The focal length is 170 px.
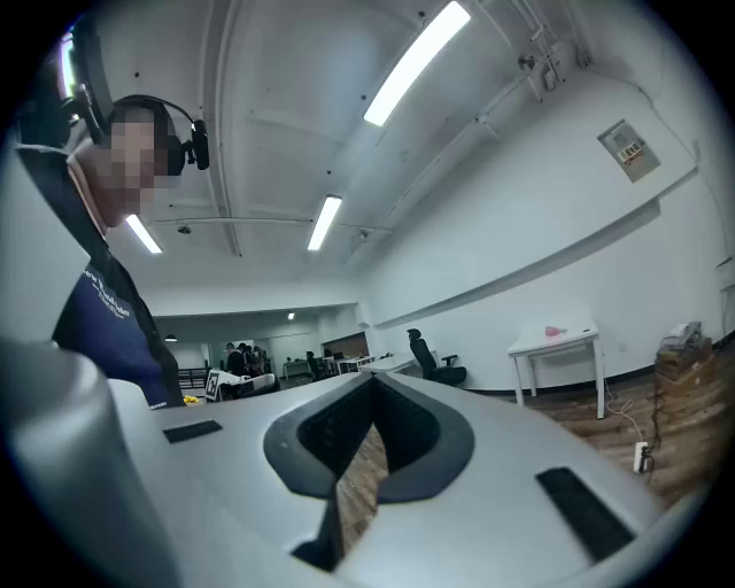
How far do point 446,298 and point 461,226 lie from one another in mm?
998

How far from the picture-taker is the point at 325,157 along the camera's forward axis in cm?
186.5

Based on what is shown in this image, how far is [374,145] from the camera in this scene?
179.2cm

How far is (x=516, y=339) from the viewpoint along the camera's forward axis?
165.7 centimetres

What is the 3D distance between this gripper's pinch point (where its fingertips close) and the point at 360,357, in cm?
446.5

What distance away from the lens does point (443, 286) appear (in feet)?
7.775

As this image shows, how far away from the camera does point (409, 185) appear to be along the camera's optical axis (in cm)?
248.4

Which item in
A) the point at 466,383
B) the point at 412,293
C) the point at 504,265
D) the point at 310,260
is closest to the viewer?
the point at 504,265

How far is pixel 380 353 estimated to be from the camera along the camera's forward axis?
13.151 feet

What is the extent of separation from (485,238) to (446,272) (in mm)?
709

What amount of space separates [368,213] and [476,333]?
2.613m

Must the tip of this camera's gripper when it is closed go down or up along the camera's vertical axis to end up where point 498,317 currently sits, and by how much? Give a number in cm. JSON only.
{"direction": "down", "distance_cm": 28.4}

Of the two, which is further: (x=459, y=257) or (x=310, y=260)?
(x=310, y=260)

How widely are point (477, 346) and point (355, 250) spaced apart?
290.3 cm

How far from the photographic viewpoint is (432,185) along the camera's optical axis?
2.309m

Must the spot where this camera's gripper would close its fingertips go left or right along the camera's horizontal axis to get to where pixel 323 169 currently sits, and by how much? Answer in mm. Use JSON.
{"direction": "left", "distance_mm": 657}

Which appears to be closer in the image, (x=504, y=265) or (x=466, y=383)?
(x=504, y=265)

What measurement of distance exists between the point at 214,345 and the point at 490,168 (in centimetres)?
711.3

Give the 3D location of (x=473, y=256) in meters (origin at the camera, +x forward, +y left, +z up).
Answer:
(1.959, -1.261, 0.419)

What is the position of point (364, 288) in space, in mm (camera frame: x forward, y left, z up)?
(4289, 192, 36)

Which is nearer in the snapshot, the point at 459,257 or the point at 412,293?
the point at 459,257

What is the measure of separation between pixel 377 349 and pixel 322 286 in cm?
199.1

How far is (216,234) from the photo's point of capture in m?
2.466

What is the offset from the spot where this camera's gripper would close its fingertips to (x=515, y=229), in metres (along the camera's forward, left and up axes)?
(1.399, -1.550, 0.716)

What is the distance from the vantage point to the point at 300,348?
16.376 ft

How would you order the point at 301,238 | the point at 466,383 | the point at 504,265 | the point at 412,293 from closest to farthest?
the point at 504,265, the point at 466,383, the point at 412,293, the point at 301,238

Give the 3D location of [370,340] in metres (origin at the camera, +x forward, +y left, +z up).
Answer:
(4.161, 0.049, -1.238)
